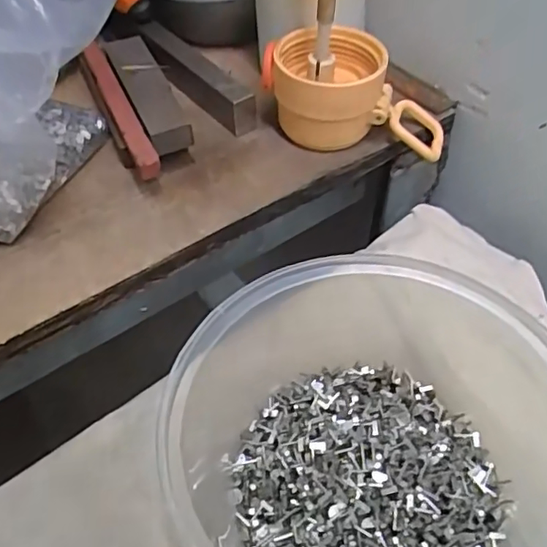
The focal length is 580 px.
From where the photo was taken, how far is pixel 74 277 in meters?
0.288

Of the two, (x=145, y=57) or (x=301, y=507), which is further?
(x=145, y=57)

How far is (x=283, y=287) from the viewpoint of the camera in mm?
230

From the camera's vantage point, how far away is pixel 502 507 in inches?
8.53

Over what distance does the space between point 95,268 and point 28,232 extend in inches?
1.96

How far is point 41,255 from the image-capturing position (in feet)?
0.987

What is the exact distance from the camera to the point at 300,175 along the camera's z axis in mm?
332

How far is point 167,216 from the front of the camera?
1.038 feet

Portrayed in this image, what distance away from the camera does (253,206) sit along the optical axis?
0.317 metres

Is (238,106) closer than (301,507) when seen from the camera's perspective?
No

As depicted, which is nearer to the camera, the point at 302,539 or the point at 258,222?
the point at 302,539

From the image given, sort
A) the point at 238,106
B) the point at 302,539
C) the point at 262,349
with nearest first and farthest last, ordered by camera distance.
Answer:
the point at 302,539, the point at 262,349, the point at 238,106

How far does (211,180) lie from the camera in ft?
1.096

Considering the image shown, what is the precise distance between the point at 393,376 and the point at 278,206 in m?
0.121

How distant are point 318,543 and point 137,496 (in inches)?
3.07

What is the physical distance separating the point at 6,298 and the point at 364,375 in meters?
0.175

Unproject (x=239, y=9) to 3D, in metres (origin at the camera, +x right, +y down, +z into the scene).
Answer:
(-0.023, -0.179, 0.391)

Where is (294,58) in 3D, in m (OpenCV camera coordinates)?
(0.013, -0.130, 0.349)

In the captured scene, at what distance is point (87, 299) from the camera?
0.280 m

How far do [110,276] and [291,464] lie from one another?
129mm

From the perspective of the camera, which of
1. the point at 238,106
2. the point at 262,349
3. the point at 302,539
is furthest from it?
the point at 238,106

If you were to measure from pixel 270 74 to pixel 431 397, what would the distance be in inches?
7.90

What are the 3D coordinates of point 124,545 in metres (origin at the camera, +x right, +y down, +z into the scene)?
(-0.059, 0.108, 0.230)
